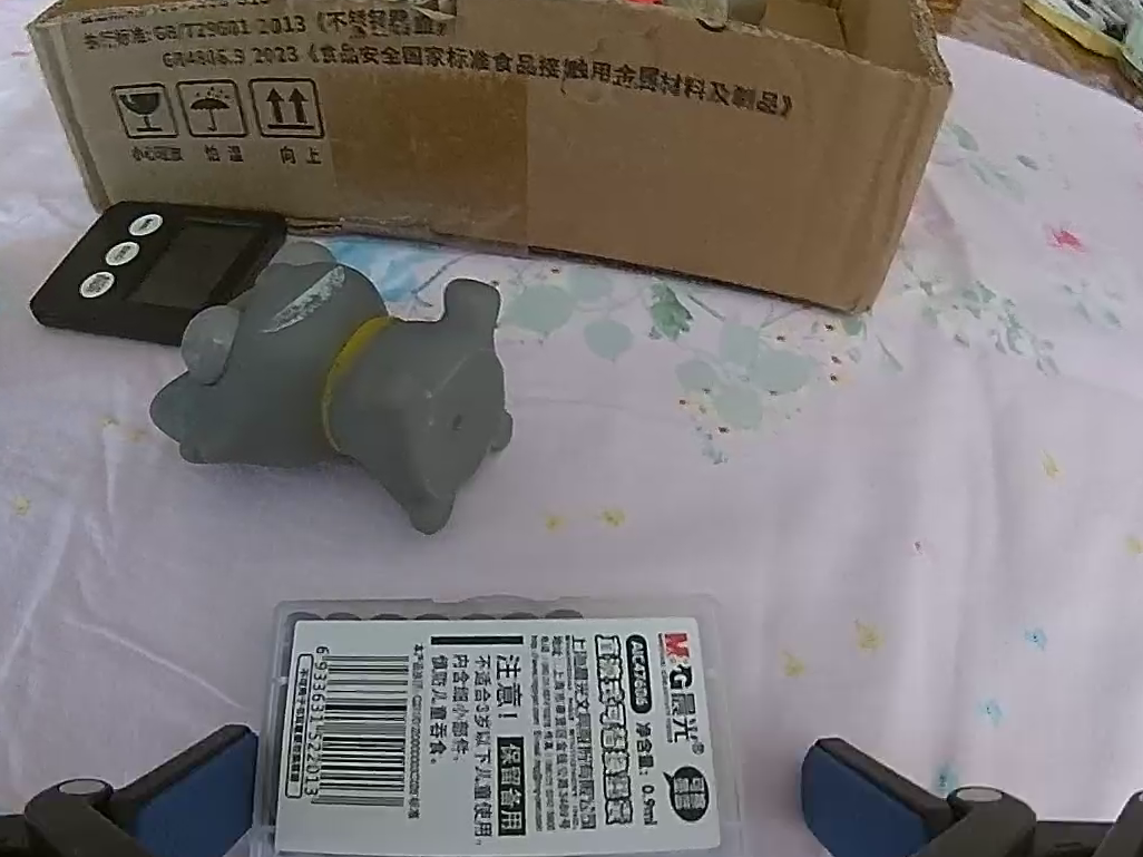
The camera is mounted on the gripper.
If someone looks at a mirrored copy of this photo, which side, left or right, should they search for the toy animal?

Right.

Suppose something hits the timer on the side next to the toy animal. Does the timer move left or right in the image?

Left.

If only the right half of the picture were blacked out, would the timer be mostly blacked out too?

No.

